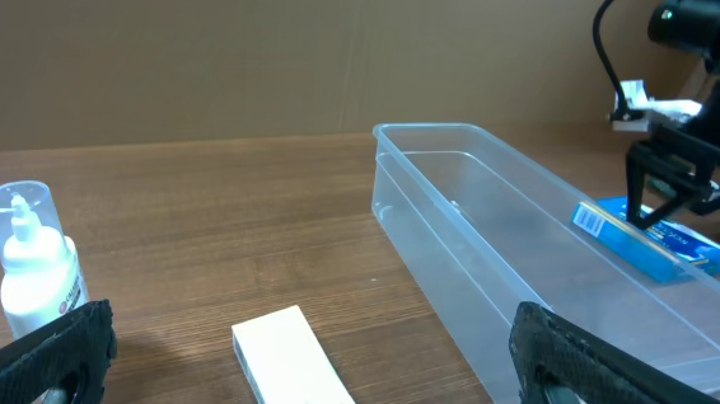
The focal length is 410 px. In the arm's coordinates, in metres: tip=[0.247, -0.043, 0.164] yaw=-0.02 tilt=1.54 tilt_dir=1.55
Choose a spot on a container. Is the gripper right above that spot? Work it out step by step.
Container: at (505, 239)
Where the gripper would land: below the image
Gap right in the image ≈ 0.211 m
Gap up in the image ≈ 0.281 m
Image right, in the arm's axes = (cos(yaw), sin(yaw)) = (cos(-0.02), sin(-0.02)) = (1.000, -0.020)
Image up, in the arm's axes = (-sin(yaw), cos(yaw)) = (0.020, 1.000)
Move = gap right × image right + gap up × image up = 0.211 × (1.000, -0.020) + 0.281 × (0.020, 1.000) = (0.217, 0.277) m
Target = tip + move = (0.247, -0.043) + (0.217, 0.277) = (0.464, 0.234) m
Length of the move = √(0.217² + 0.277²) = 0.352 m
Lined up (within 0.02 m)? 0.352 ≥ 0.02, so no
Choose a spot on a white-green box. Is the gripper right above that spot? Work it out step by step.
White-green box: at (288, 353)
Where the gripper would land: below the image
Gap right in the image ≈ -0.005 m
Gap up in the image ≈ 0.115 m
Image right, in the arm's axes = (cos(yaw), sin(yaw)) = (cos(-0.02), sin(-0.02)) = (1.000, -0.020)
Image up, in the arm's axes = (-sin(yaw), cos(yaw)) = (0.020, 1.000)
Move = gap right × image right + gap up × image up = -0.005 × (1.000, -0.020) + 0.115 × (0.020, 1.000) = (-0.003, 0.115) m
Target = tip + move = (0.247, -0.043) + (-0.003, 0.115) = (0.244, 0.072) m
Length of the move = √((-0.003)² + 0.115²) = 0.115 m
Lined up (within 0.02 m)? 0.115 ≥ 0.02, so no
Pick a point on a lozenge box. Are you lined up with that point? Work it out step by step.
Lozenge box: at (644, 238)
Where the gripper would land: below the image
Gap right in the image ≈ 0.243 m
Gap up in the image ≈ 0.171 m
Image right, in the arm's axes = (cos(yaw), sin(yaw)) = (cos(-0.02), sin(-0.02)) = (1.000, -0.020)
Image up, in the arm's axes = (-sin(yaw), cos(yaw)) = (0.020, 1.000)
Move = gap right × image right + gap up × image up = 0.243 × (1.000, -0.020) + 0.171 × (0.020, 1.000) = (0.246, 0.166) m
Target = tip + move = (0.247, -0.043) + (0.246, 0.166) = (0.493, 0.123) m
Length of the move = √(0.246² + 0.166²) = 0.297 m
Lined up (within 0.02 m)? 0.297 ≥ 0.02, so no
